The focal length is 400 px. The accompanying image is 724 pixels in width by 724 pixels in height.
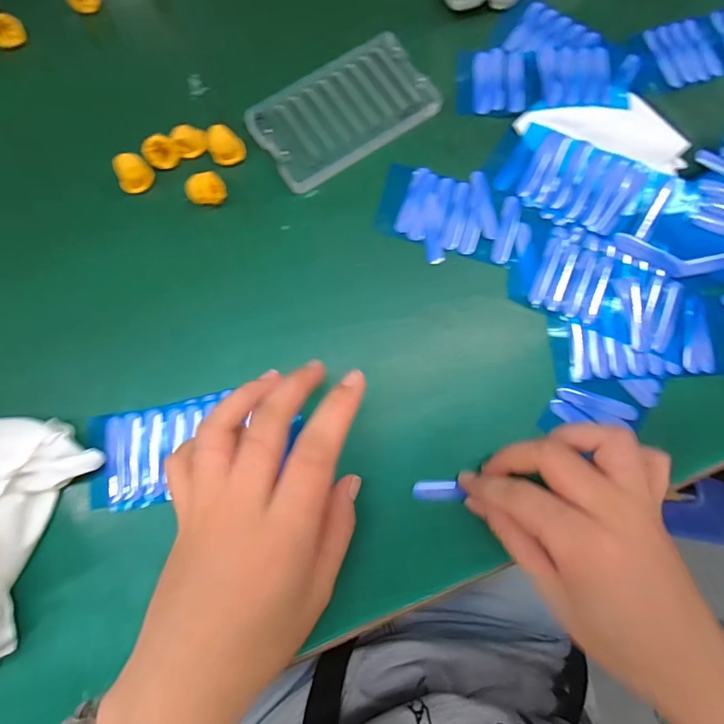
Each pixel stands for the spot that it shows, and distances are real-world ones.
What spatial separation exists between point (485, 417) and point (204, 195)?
0.23 metres

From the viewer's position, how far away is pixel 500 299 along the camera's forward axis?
0.27m

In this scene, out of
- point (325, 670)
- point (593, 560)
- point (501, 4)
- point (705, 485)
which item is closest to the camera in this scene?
point (593, 560)

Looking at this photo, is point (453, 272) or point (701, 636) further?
point (453, 272)

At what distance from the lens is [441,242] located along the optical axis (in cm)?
27.5

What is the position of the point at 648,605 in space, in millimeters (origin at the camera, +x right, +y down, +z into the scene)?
(122, 104, 172)

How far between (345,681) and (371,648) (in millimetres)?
32

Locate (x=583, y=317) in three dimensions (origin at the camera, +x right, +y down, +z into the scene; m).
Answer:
(0.146, -0.029, 0.265)

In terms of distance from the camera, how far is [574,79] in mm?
287

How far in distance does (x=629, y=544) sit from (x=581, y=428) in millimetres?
56

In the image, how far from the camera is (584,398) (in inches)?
10.12

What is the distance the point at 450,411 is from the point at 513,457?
0.160ft

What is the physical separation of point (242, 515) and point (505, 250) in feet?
0.76

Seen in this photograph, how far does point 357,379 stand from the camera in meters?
0.19

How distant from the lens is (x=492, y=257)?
27.4 cm

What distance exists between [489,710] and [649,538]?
0.611 ft

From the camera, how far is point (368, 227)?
0.28 metres

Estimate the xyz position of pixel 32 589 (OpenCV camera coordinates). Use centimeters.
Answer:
(-18.4, 12.7, 22.6)

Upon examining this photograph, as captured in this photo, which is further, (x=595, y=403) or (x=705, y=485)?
(x=705, y=485)

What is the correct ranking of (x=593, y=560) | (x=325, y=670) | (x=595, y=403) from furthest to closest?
(x=325, y=670)
(x=595, y=403)
(x=593, y=560)

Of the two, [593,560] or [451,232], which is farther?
[451,232]

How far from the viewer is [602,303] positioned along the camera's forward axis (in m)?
0.27

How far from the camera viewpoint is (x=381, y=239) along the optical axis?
275mm
